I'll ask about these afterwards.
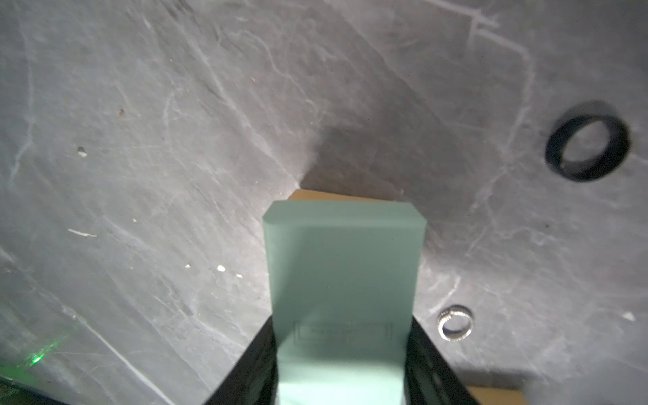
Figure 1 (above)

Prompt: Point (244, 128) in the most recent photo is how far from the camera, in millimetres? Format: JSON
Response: {"estimate_mm": 105}

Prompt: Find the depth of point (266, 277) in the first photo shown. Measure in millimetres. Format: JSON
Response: {"estimate_mm": 133}

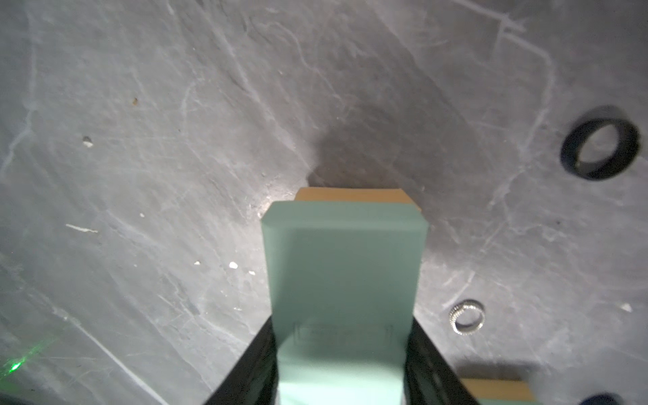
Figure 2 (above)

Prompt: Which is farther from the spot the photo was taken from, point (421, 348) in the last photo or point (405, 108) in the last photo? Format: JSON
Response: {"estimate": "point (405, 108) in the last photo"}

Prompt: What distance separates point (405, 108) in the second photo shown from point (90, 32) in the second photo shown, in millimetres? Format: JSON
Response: {"estimate_mm": 138}

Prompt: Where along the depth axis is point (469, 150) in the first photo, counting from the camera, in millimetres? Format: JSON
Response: {"estimate_mm": 96}

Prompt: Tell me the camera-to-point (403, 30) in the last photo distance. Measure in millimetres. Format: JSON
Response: {"estimate_mm": 88}

